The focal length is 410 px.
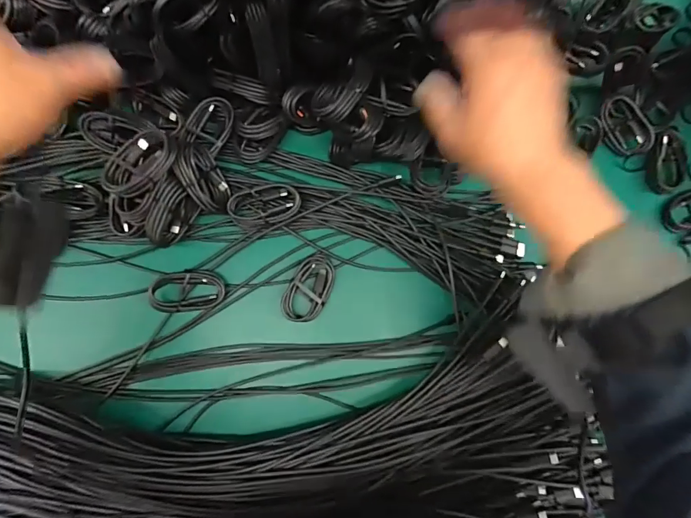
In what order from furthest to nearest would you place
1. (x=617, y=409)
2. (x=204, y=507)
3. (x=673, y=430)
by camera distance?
1. (x=204, y=507)
2. (x=617, y=409)
3. (x=673, y=430)

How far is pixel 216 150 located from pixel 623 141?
465mm

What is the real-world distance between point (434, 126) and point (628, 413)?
0.721 ft

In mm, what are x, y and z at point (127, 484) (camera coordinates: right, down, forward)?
(-196, 203, 369)

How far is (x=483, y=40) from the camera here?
0.833ft

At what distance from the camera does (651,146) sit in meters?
0.477

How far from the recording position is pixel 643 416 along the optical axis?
23.8 centimetres

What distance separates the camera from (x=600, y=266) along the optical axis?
0.806ft

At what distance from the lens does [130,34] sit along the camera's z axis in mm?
385

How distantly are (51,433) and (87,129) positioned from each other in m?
0.283

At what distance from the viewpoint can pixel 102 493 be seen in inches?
14.61

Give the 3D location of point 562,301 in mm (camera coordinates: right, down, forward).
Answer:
(136, 27, 258)

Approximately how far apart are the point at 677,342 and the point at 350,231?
289 millimetres

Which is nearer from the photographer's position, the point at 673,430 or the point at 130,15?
the point at 673,430

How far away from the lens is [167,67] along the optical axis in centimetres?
39.9

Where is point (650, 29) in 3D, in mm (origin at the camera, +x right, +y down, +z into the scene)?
(358, -270, 482)

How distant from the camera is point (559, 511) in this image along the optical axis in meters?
0.409

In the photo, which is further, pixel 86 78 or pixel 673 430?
pixel 86 78

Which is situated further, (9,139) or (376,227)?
(376,227)

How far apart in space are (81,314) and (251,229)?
0.817 ft

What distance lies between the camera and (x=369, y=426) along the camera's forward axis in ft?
1.258

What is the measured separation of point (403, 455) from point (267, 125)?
0.357m

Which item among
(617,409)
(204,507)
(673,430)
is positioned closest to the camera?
(673,430)
